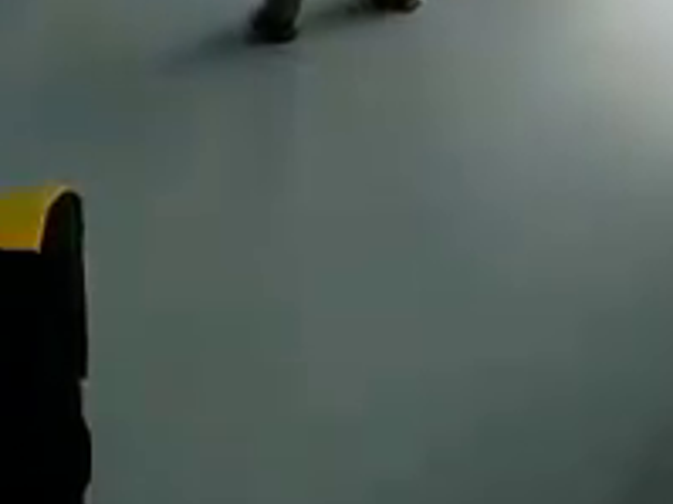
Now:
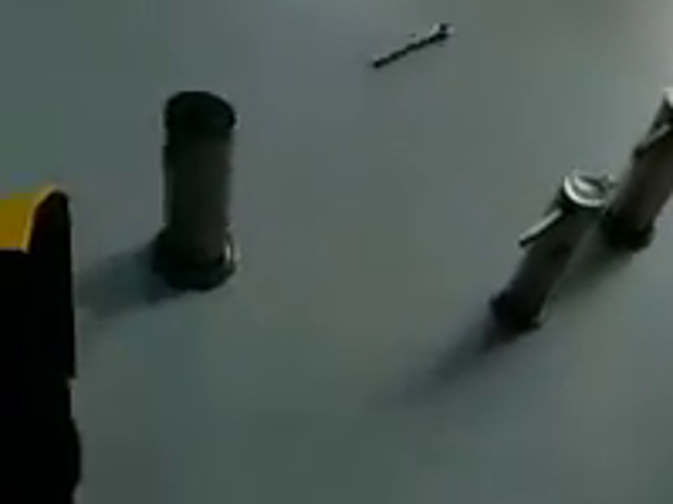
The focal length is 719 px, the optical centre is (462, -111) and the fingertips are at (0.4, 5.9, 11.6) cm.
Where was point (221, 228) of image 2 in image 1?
out of view
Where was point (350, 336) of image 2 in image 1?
[127, 16]
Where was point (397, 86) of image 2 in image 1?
out of view
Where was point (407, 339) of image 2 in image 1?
[173, 28]
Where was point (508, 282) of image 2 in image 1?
out of view
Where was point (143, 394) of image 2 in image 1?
out of view
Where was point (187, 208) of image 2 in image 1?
out of view
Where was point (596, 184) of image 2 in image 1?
out of view
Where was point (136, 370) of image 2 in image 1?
out of view
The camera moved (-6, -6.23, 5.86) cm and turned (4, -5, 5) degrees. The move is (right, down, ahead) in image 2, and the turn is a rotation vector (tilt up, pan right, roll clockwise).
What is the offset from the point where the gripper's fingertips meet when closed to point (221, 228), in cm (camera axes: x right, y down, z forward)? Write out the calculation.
Match in image 1: out of view, so can't triangulate
Depth by eye ≈ 18.1 cm
Right of the camera ≈ -6.9 cm
Down from the camera ≈ 9.7 cm
From the fingertips = (right, down, depth) − fingertips = (-6.9, 9.7, 18.1) − (0.4, 5.9, 11.6) = (-7.3, 3.8, 6.5) cm
Between the fingers? no
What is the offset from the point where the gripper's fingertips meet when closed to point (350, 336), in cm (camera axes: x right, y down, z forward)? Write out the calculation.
Match in image 1: (127, 16)
Lens distortion: too large to triangulate
Depth by eye ≈ 18.4 cm
Right of the camera ≈ -3.4 cm
Down from the camera ≈ 13.4 cm
From the fingertips = (right, down, depth) − fingertips = (-3.4, 13.4, 18.4) − (0.4, 5.9, 11.6) = (-3.8, 7.5, 6.8) cm
Between the fingers? no
